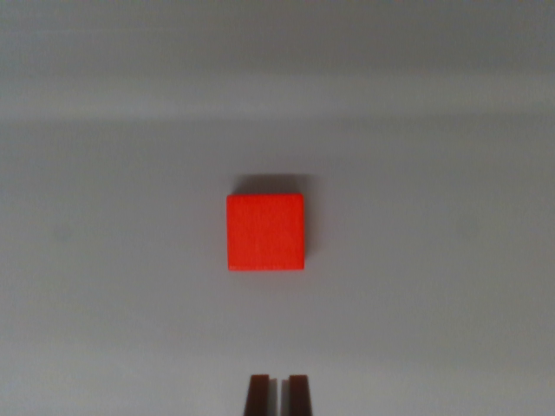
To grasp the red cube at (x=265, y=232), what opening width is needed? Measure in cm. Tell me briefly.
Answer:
Roughly 4.4 centimeters.
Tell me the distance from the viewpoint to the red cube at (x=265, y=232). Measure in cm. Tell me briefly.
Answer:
It's roughly 30.7 centimeters from the lens.
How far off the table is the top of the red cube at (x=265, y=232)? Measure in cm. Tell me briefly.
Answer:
It reaches 2.0 centimeters.
